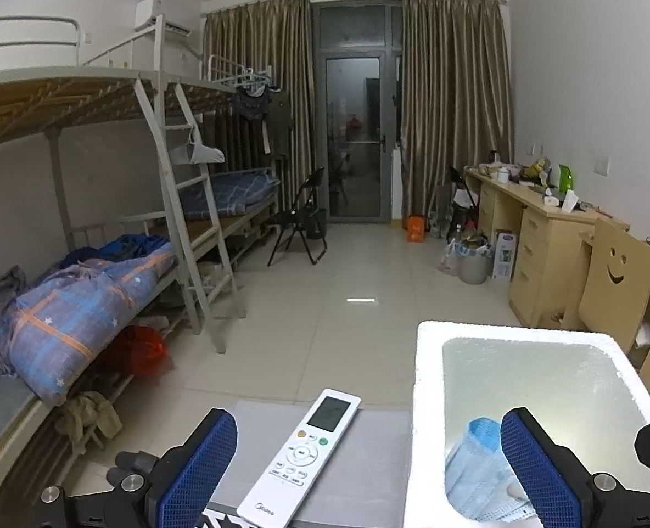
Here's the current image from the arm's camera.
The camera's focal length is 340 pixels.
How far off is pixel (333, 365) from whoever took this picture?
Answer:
About 159 cm
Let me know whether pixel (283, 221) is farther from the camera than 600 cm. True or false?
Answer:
False
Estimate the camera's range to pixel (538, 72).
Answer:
About 225 cm
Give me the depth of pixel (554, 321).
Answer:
About 150 cm
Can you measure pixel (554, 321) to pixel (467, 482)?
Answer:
About 177 cm
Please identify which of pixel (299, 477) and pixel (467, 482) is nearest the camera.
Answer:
Pixel (467, 482)
